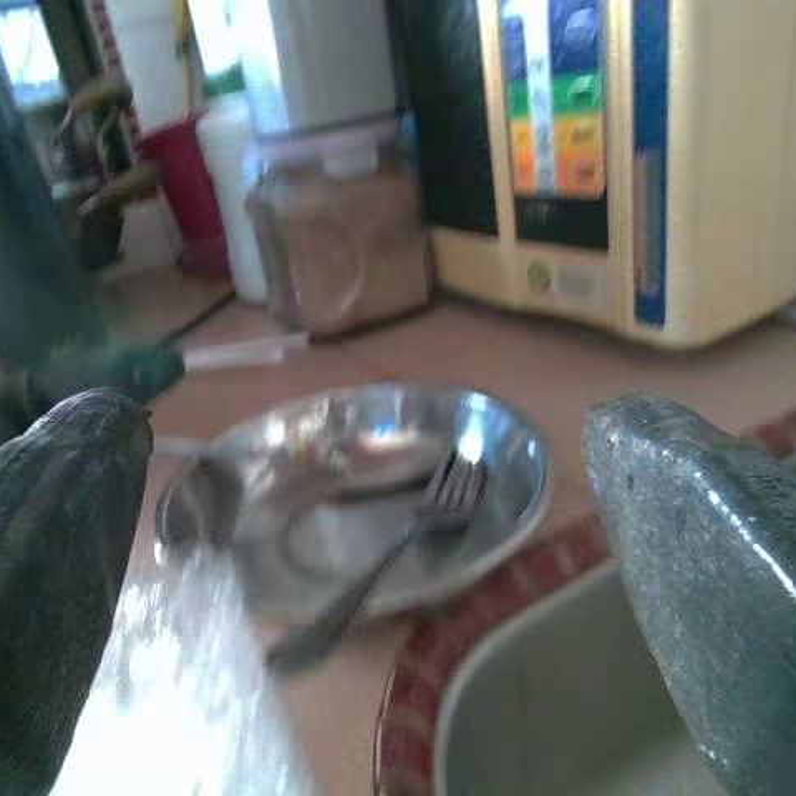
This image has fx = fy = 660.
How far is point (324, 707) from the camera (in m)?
0.209
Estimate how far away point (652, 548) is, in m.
0.078
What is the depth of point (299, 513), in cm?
31.1
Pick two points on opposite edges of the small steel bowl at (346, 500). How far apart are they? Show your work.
Physical size ≈ 15.4 cm
Endpoints: (159, 508), (550, 492)
Size in pixels = √((550 - 159)² + (508 - 492)²) = 391 px
